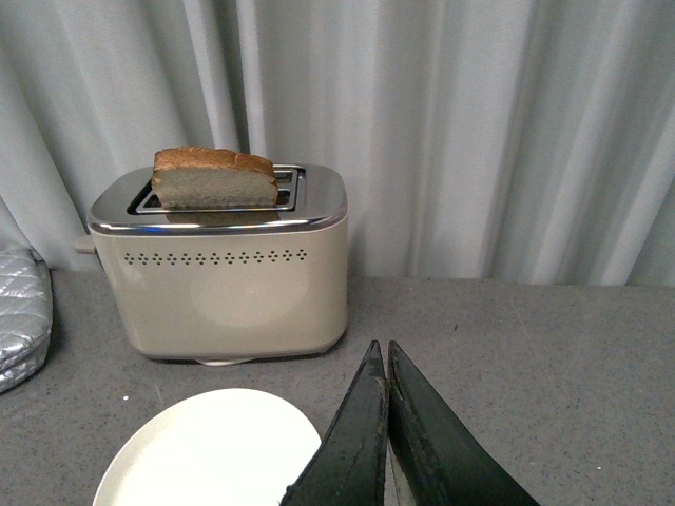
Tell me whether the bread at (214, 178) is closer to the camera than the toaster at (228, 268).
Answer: Yes.
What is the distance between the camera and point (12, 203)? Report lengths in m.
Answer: 0.557
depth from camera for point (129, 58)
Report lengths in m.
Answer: 0.463
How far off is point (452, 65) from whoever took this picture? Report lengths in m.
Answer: 0.505
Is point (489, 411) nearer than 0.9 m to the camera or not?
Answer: Yes.
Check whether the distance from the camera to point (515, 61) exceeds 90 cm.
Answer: No.
